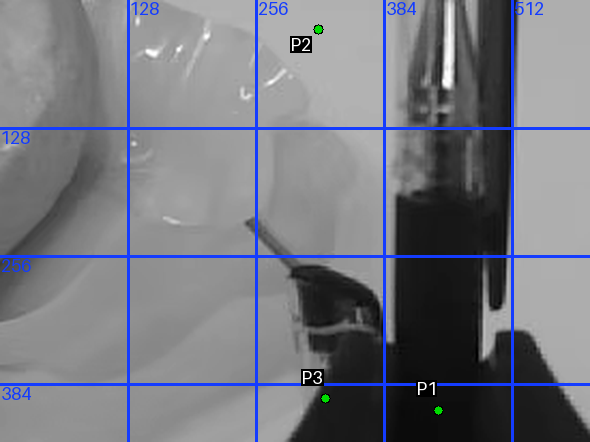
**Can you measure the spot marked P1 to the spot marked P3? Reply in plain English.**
Close to 0.5 in.

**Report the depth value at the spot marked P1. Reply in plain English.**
That's 4.3 in.

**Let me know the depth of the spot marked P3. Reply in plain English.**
I'd say 4.0 in.

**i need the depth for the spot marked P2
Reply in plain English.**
Somewhere near 22.8 in.

